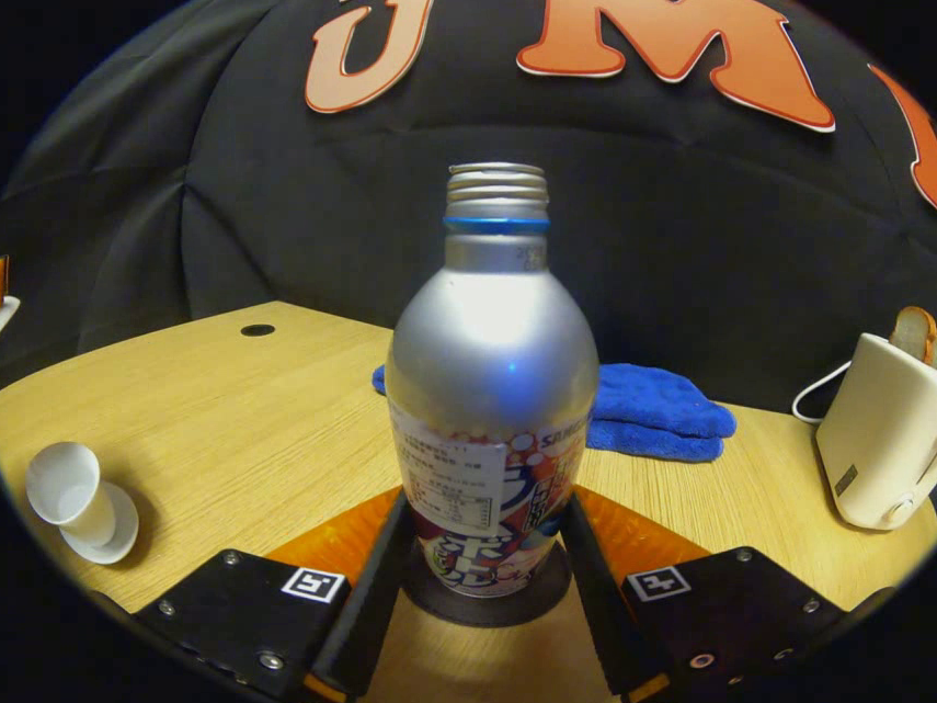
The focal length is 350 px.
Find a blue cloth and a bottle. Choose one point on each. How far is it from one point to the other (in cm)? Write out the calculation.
Blue cloth: pixel (659, 419), depth ≈ 25.6 cm
Bottle: pixel (493, 353), depth ≈ 7.4 cm
Difference across the image ≈ 15.5 cm
Depth difference = 25.6 - 7.4 = 18.2 cm
Total distance = √(difference across the image² + depth difference²) = √(15.5² + 18.2²) = 23.9 cm
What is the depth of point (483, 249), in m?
0.076
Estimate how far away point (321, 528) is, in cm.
9.9
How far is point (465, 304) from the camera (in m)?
0.077
